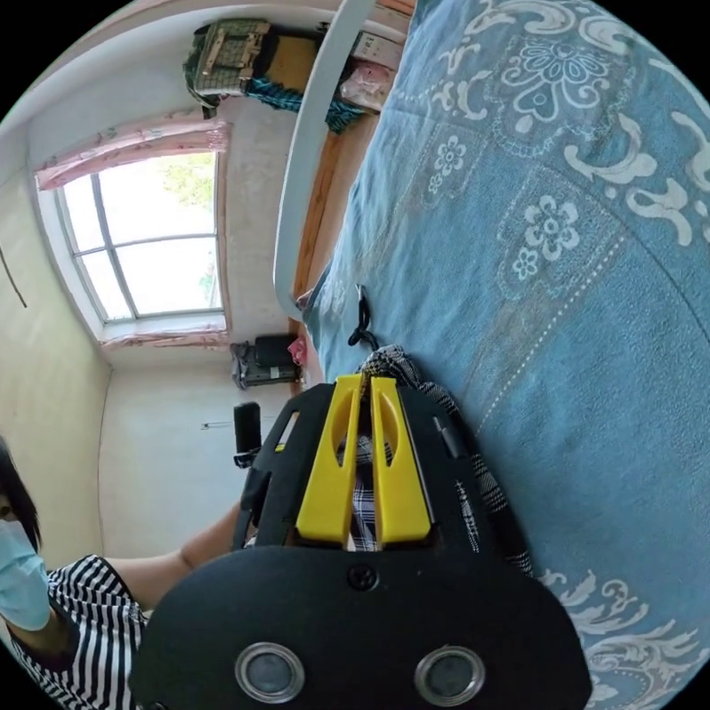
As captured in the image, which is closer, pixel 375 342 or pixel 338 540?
pixel 338 540

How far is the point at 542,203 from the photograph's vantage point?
10.4 centimetres

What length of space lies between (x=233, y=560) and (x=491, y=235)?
0.199 metres

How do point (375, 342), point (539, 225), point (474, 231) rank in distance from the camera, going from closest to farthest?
point (539, 225)
point (474, 231)
point (375, 342)

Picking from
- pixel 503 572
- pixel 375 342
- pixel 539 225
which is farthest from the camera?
pixel 375 342

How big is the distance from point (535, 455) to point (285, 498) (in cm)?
13.9

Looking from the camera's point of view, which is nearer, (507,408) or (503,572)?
(503,572)

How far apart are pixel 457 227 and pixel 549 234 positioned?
74 mm

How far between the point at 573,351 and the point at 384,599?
0.135 metres

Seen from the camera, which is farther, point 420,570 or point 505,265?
point 505,265

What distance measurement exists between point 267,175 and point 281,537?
7.732ft

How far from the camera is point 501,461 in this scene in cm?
13.7

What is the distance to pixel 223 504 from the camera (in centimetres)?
216.1

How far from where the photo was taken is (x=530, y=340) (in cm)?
12.3

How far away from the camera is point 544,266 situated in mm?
111

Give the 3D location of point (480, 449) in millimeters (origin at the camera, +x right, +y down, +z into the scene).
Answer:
(89, 65, 153)

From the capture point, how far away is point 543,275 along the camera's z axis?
0.369ft

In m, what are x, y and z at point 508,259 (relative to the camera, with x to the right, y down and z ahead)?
(0.094, -0.061, 0.132)

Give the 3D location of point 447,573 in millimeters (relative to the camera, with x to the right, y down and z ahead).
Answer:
(20, 47, 38)

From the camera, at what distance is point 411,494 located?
6.3cm

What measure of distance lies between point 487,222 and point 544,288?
61 millimetres

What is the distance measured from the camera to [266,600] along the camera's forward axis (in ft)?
0.108

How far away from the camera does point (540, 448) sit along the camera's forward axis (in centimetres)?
11.3
